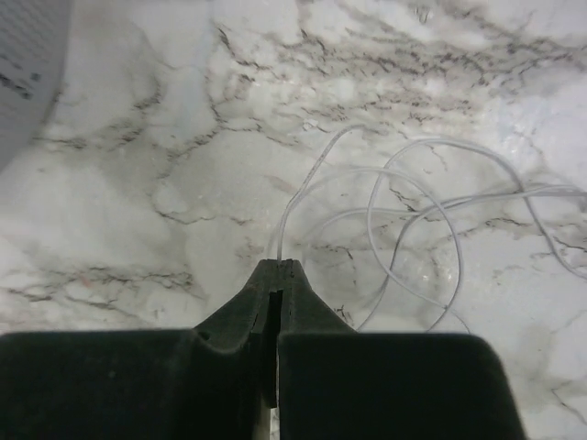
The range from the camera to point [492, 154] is 0.166 m.
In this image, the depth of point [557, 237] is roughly 0.170 m.
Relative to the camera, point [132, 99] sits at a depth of 0.186 m.
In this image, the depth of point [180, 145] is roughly 0.188 m.
